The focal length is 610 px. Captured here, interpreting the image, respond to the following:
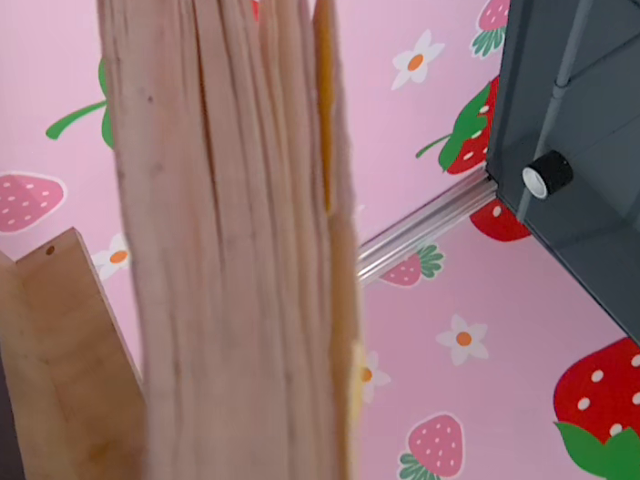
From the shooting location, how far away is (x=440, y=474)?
0.742 m

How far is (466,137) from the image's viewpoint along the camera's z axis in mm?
795

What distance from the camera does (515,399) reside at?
2.512ft

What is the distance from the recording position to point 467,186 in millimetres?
866

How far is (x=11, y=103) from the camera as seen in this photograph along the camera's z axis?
0.399 m

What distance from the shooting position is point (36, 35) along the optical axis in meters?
0.375

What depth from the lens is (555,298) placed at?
80.8cm

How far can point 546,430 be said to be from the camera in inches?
29.39

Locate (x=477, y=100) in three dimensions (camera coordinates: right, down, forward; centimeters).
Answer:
(17.7, -15.3, 74.7)

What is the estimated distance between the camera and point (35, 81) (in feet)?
1.303
